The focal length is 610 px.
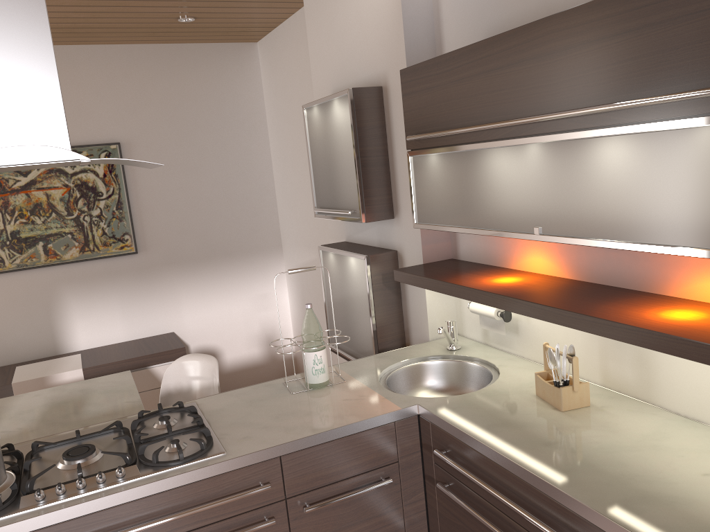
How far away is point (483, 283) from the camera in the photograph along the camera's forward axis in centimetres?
217

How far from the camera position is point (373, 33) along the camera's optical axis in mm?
2759

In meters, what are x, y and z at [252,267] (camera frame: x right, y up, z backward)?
(-0.81, -0.01, -4.88)

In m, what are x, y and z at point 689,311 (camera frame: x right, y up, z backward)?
(0.87, -0.12, -1.59)

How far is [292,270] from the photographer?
2287mm

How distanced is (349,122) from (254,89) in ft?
7.31

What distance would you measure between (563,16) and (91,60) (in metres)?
3.65

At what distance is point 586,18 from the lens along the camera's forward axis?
1.48 m

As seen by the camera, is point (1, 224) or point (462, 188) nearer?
point (462, 188)

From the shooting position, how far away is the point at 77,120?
4.24m

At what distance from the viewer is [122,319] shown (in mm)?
4508

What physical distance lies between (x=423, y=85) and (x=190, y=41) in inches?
112

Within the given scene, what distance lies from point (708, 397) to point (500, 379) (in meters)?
0.68

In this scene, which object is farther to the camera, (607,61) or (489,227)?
(489,227)

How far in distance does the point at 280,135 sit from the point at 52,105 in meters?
2.99

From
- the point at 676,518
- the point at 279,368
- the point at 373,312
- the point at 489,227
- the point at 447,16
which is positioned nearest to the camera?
the point at 676,518

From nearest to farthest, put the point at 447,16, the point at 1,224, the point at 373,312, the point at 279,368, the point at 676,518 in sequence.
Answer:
the point at 676,518 → the point at 447,16 → the point at 373,312 → the point at 1,224 → the point at 279,368

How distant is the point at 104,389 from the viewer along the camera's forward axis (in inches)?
118

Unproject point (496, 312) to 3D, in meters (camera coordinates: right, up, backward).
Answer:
(0.55, -0.18, -2.38)

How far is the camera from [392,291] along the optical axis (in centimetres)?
290

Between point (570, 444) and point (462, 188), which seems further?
point (462, 188)

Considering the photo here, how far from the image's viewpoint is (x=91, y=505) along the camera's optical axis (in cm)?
165

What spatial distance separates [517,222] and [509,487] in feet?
2.47
